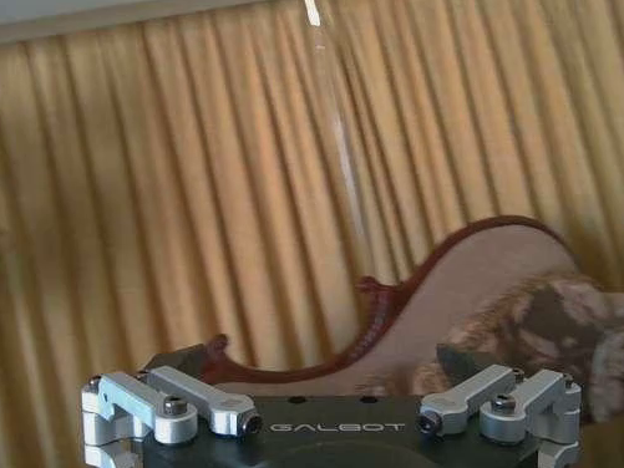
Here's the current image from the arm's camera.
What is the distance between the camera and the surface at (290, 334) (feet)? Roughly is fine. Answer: 7 feet.
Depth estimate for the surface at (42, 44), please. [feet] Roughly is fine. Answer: 7 feet.
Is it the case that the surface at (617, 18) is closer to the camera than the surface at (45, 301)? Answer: No.
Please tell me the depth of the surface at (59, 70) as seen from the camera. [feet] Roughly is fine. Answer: 7 feet.
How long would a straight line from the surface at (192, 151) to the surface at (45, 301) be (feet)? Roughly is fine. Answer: 3 feet.
